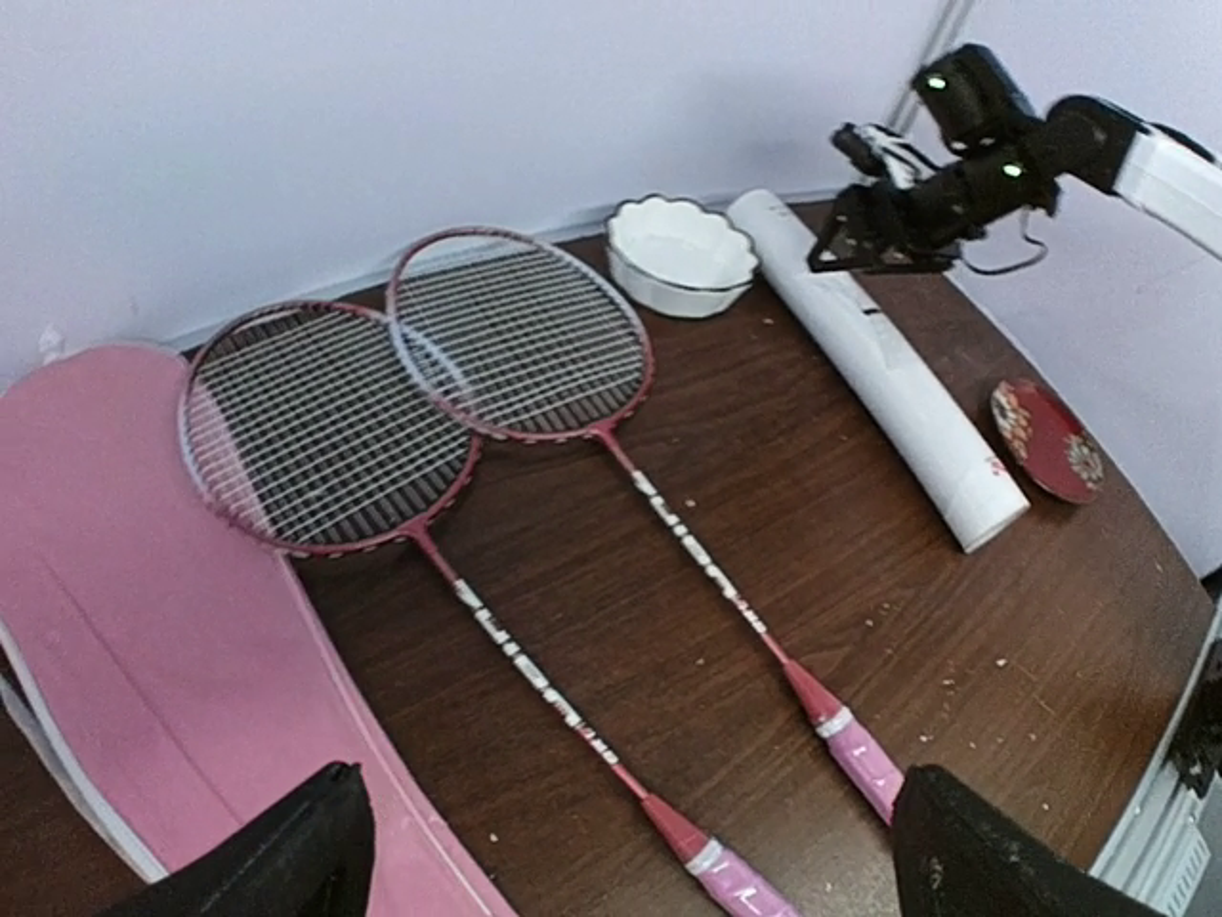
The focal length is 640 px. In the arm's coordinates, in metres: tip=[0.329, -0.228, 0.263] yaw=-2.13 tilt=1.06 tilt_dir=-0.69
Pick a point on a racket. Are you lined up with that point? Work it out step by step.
Racket: pixel (316, 447)
Going straight down, the gripper lands at: (526, 854)
Offset right in the image ≈ -0.161 m
Offset up in the image ≈ 0.231 m
Image right, in the arm's axes = (cos(yaw), sin(yaw)) = (cos(-2.13), sin(-2.13)) = (-0.531, -0.848)
Image up, in the arm's axes = (-sin(yaw), cos(yaw)) = (0.848, -0.531)
Move = offset right * image right + offset up * image up = -0.161 * (-0.531, -0.848) + 0.231 * (0.848, -0.531) = (0.281, 0.014) m
New position = tip + move = (0.329, -0.228) + (0.281, 0.014) = (0.610, -0.214) m
Distance to move = sqrt(0.281^2 + 0.014^2) = 0.281 m
Lined up (within 0.02 m)? 0.281 >= 0.02, so no
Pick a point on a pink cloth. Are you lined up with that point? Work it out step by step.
Pink cloth: pixel (188, 677)
Going straight down, the gripper lands at: (526, 854)
Offset right in the image ≈ -0.206 m
Offset up in the image ≈ 0.068 m
Image right, in the arm's axes = (cos(yaw), sin(yaw)) = (cos(-2.13), sin(-2.13)) = (-0.531, -0.848)
Image up, in the arm's axes = (-sin(yaw), cos(yaw)) = (0.848, -0.531)
Move = offset right * image right + offset up * image up = -0.206 * (-0.531, -0.848) + 0.068 * (0.848, -0.531) = (0.167, 0.139) m
New position = tip + move = (0.329, -0.228) + (0.167, 0.139) = (0.496, -0.089) m
Distance to move = sqrt(0.167^2 + 0.139^2) = 0.217 m
Lined up (within 0.02 m)? 0.217 >= 0.02, so no
